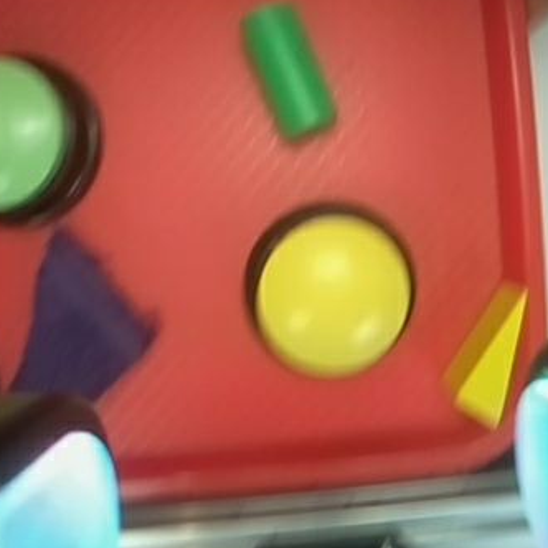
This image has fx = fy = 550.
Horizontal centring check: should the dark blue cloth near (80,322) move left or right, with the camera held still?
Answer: Right
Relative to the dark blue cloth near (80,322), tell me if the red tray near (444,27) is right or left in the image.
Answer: Right
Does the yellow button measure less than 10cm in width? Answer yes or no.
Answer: Yes
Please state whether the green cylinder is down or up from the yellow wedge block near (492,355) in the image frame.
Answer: Up
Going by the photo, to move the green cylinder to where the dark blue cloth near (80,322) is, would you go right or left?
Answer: Left
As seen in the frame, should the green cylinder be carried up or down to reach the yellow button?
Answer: Down
